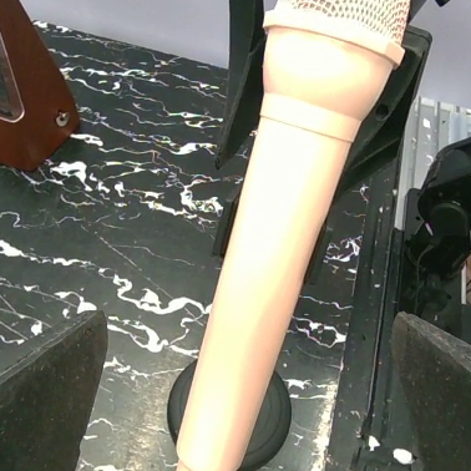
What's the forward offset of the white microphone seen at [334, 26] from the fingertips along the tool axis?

Looks like 7.0 centimetres.

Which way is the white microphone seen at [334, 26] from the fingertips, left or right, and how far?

2.6 centimetres right, approximately.

